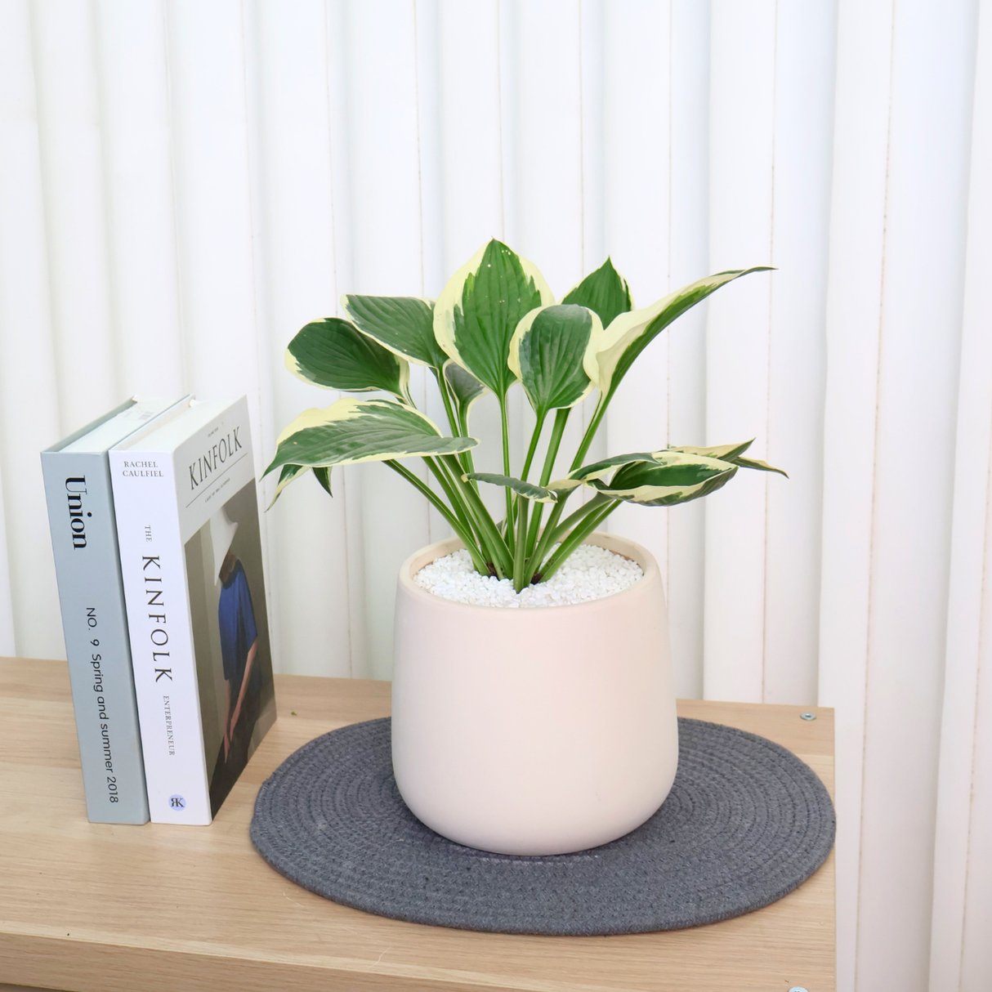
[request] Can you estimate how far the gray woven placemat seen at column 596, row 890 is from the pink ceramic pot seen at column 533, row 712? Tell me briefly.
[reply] About 11.3 cm.
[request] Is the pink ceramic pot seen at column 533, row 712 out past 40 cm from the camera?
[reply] Yes.
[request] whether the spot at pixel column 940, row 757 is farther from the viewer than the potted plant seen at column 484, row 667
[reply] Yes.
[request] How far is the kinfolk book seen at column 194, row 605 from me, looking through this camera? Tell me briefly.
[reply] Close to 100.4 cm.
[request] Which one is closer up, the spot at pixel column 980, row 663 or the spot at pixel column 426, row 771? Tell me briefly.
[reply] That would be the spot at pixel column 426, row 771.
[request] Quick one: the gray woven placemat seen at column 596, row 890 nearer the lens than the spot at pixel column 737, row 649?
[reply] Yes.
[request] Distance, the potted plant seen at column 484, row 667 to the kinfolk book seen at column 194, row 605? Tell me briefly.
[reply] Best guess: 20.8 cm.
